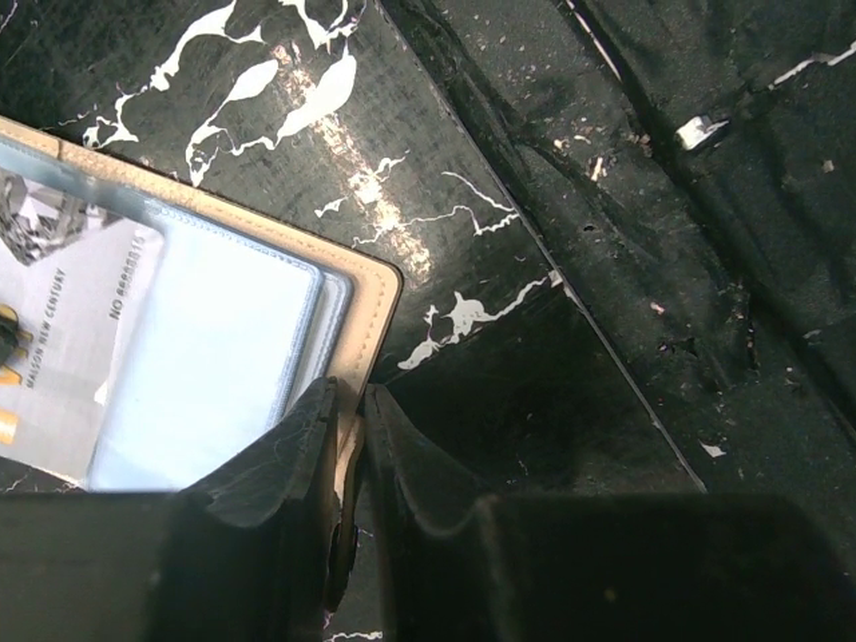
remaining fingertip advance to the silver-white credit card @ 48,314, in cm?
Measured along the approach axis, the fingertips are short of the silver-white credit card @ 48,314 by 2.1 centimeters.

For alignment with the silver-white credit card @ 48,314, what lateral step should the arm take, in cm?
The sideways correction needed to align the end effector with the silver-white credit card @ 48,314 is 8.2 centimeters to the left.

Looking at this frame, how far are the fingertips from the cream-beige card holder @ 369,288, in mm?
The cream-beige card holder @ 369,288 lies roughly 28 millimeters from the fingertips.

